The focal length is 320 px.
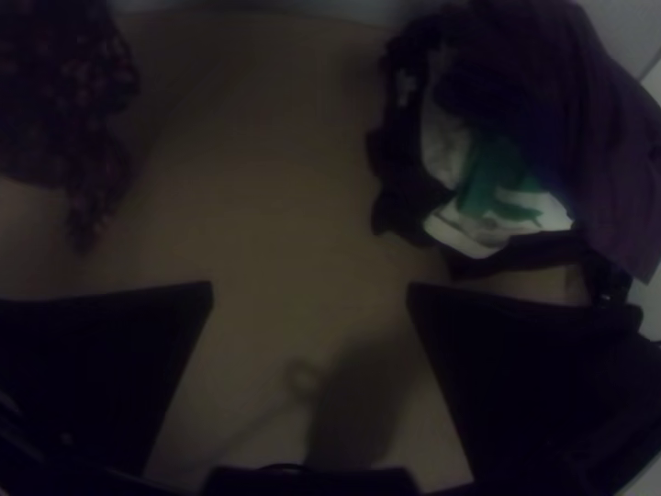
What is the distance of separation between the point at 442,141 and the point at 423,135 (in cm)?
3.2

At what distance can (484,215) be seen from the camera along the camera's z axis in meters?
0.239

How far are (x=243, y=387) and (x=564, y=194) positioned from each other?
0.347 metres

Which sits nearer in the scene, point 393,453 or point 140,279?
point 393,453

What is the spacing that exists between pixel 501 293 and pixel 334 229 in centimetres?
21.5

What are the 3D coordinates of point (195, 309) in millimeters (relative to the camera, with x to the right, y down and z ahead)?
(-39, 19, 86)

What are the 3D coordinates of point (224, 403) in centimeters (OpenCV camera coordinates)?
(-10.8, 16.8, 29.1)

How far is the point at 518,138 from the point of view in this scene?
197 mm

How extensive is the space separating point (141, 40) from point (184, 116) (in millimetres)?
260

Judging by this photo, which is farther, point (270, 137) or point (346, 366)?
point (270, 137)

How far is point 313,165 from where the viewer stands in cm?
36.5

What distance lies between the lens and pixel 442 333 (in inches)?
3.30

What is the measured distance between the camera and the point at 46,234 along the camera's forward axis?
32.1cm

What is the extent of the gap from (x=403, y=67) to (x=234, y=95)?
0.783 feet

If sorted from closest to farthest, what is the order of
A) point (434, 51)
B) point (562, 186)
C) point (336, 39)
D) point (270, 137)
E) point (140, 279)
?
point (562, 186) < point (434, 51) < point (140, 279) < point (270, 137) < point (336, 39)

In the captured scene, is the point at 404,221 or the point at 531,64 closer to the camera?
the point at 531,64

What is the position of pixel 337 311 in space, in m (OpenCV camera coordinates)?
(0.007, 0.066, 0.324)

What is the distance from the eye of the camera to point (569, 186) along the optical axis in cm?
18.7

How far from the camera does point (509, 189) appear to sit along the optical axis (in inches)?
9.03

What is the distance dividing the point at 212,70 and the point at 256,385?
438 millimetres

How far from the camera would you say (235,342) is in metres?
0.310

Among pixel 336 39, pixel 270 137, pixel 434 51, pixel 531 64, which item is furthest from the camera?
pixel 336 39

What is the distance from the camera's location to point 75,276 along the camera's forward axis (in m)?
0.311
